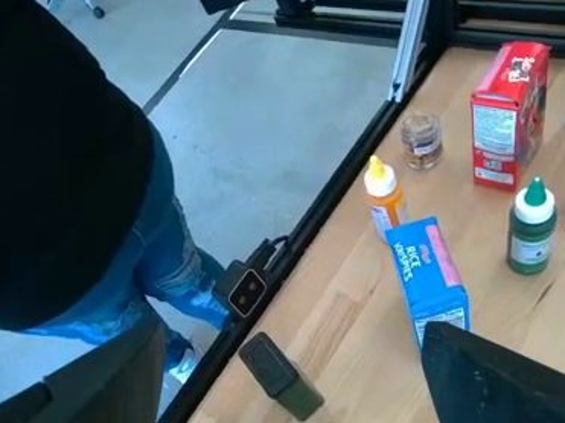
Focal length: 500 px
Distance from the fingertips to the red box at (509, 93): 0.401 m.
The distance from the camera to the green lid at (536, 187) is 0.376 m.
Seen from the wrist camera, the green lid at (536, 187) is offset from the fingertips by 0.206 m to the right.
